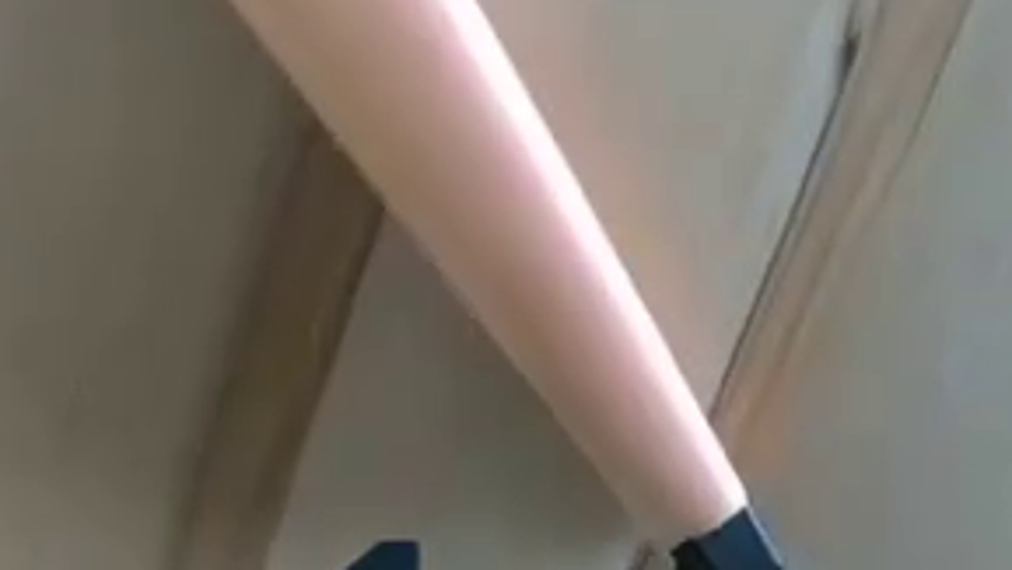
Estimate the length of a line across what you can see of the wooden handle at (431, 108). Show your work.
True size ≈ 1.4 cm
Endpoints: (358, 164), (503, 54)
Apparent size = sqrt((503 - 358)^2 + (164 - 54)^2) = 182 px
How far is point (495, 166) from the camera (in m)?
0.089
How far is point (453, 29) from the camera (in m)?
0.086
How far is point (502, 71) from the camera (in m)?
0.089
